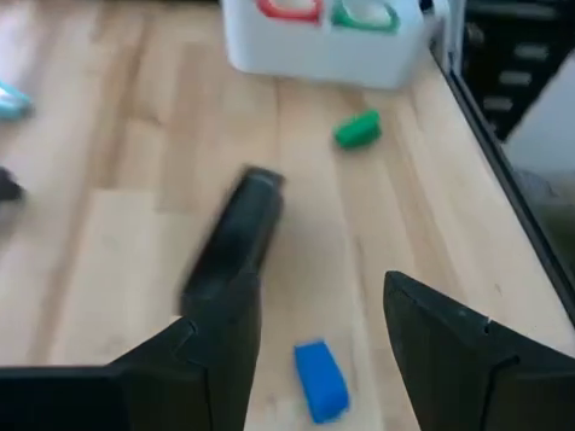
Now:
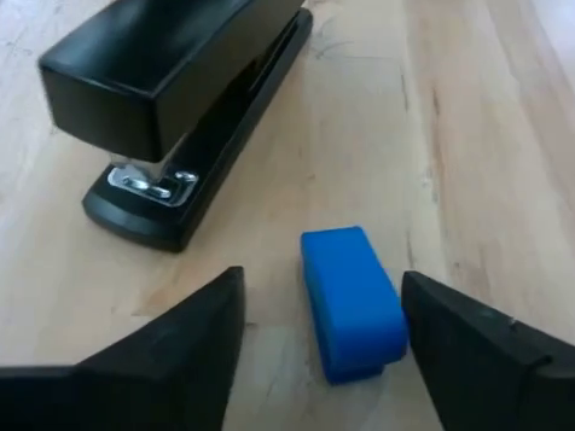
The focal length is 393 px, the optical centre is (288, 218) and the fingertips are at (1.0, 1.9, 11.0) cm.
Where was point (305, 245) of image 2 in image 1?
[296, 354]
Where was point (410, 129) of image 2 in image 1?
[346, 266]
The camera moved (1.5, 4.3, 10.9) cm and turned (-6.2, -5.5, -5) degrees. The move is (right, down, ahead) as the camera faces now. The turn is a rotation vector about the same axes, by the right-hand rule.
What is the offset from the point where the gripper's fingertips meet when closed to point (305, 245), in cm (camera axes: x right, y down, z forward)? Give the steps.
In image 1: (296, 354)
Lens distortion: small
Corrected for the turn = (296, 354) rotated by (6.2, 5.5, 5) degrees = (323, 310)
Shift in y = 310 - 245 = 65 px
Pixels from centre = 310 - 218 = 92 px
Depth = (focal length * move down - pixels from centre * move ahead) / shift = (393 * 4.3 - 92 * 10.9) / 65 = (1689.9 - 1002.8) / 65 = 687.1 / 65 = 10.6 cm
Right of the camera = (x - centre x) * depth / focal length = (305 - 288) * 10.6 / 393 = 0.5 cm
Down from the camera = (y - centre y) * depth / focal length = (245 - 218) * 10.6 / 393 = 0.7 cm
From the fingertips = (right, down, depth) - fingertips = (0.5, 0.7, 10.6) - (1.0, 1.9, 11.0) = (-0.5, -1.2, -0.4) cm
Between the fingers? maybe
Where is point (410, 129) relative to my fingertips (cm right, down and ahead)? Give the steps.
In image 1: (346, 266)
Lens distortion: small
Corrected for the turn = (346, 266) rotated by (6.2, 5.5, 5) degrees = (382, 230)
Shift in y = 230 - 129 = 101 px
Pixels from centre = 230 - 218 = 12 px
Depth = (focal length * move down - pixels from centre * move ahead) / shift = (393 * 4.3 - 12 * 10.9) / 101 = (1689.9 - 130.8) / 101 = 1559.1 / 101 = 15.4 cm
Right of the camera = (x - centre x) * depth / focal length = (410 - 288) * 15.4 / 393 = 4.8 cm
Down from the camera = (y - centre y) * depth / focal length = (129 - 218) * 15.4 / 393 = -3.5 cm
From the fingertips = (right, down, depth) - fingertips = (4.8, -3.5, 15.4) - (1.0, 1.9, 11.0) = (3.8, -5.4, 4.4) cm
Between the fingers? no
